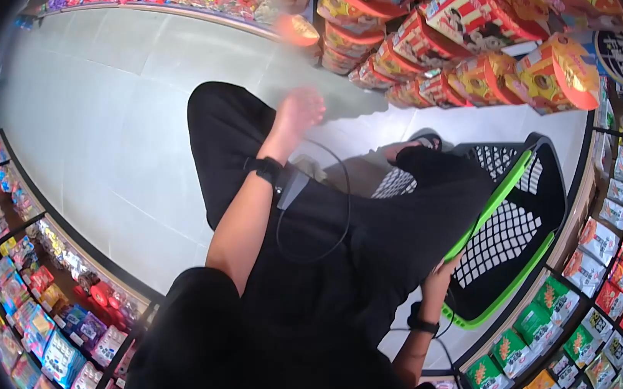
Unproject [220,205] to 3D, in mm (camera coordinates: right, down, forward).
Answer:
(-155, 18, 379)

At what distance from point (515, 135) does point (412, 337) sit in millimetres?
1212

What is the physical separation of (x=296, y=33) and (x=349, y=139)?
18.48 inches

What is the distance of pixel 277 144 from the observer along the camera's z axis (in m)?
0.36

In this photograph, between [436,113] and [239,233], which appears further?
[436,113]

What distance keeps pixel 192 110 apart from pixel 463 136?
3.469 feet

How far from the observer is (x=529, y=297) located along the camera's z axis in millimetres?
1083

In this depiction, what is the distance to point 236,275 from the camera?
30.8 centimetres

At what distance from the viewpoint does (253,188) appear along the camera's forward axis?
33.4 cm

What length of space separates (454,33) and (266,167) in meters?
0.32

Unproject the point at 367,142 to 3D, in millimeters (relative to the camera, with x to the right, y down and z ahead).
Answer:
(220, -207, 893)

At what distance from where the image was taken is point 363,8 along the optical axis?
0.25 meters

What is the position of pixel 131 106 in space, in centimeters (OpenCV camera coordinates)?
(-92.3, -44.5, 88.1)

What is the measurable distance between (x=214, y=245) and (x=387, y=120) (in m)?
0.80

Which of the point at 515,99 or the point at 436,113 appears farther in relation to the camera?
the point at 436,113

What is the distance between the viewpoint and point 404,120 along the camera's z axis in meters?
0.89

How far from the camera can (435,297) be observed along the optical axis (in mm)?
384

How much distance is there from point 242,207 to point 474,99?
0.43 metres

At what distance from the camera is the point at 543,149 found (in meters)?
0.44

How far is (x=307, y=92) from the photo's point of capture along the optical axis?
1.380ft
